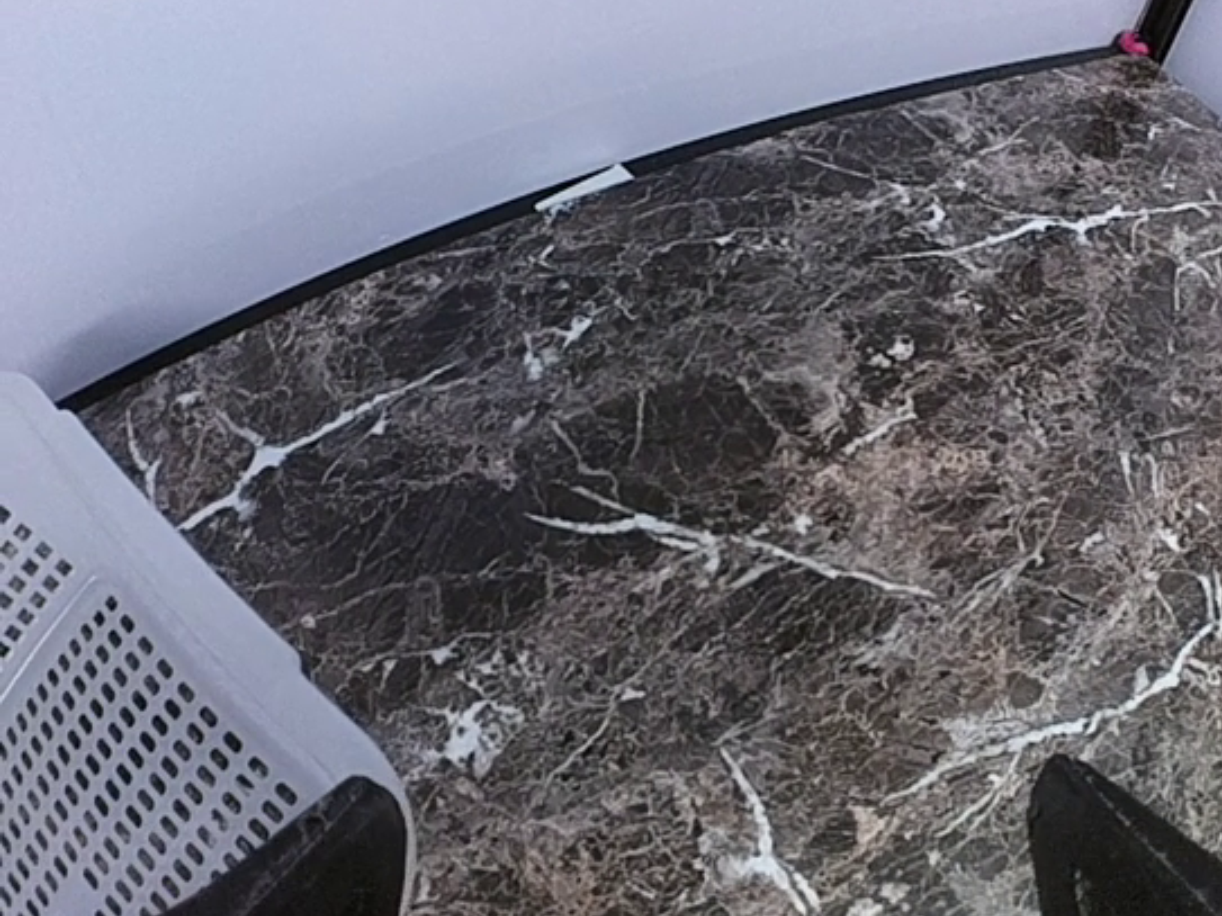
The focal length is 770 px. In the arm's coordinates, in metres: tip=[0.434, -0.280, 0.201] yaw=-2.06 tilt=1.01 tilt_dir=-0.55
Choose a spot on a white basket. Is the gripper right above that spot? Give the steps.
White basket: at (167, 737)
Spot straight below the gripper: (676, 856)
Offset right in the image ≈ -0.207 m
Offset up in the image ≈ 0.023 m
Image right, in the arm's axes = (cos(yaw), sin(yaw)) = (cos(-2.06), sin(-2.06)) = (-0.470, -0.883)
Image up, in the arm's axes = (-sin(yaw), cos(yaw)) = (0.883, -0.470)
Move = offset right · image right + offset up · image up = -0.207 · (-0.470, -0.883) + 0.023 · (0.883, -0.470) = (0.118, 0.172) m
New position = tip + move = (0.434, -0.280) + (0.118, 0.172) = (0.552, -0.108) m
Length of the move = √(0.118² + 0.172²) = 0.209 m
Lined up (within 0.02 m)? 0.209 ≥ 0.02, so no
